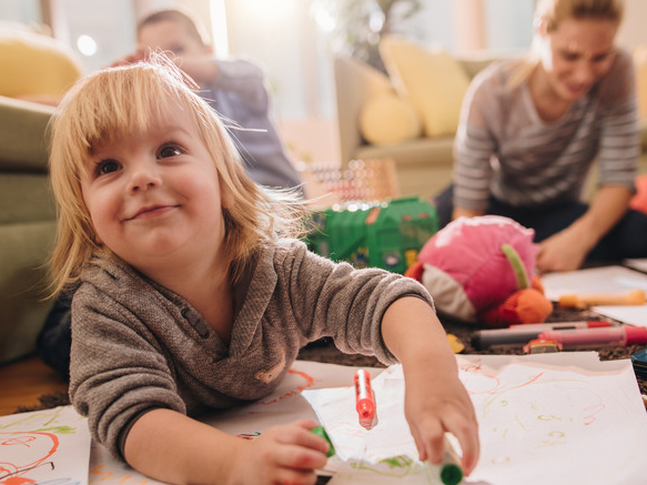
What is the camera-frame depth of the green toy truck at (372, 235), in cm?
97.4
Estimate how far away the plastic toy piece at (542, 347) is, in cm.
65.9
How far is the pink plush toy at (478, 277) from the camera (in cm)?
88.2
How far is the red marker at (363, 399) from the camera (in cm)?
52.0
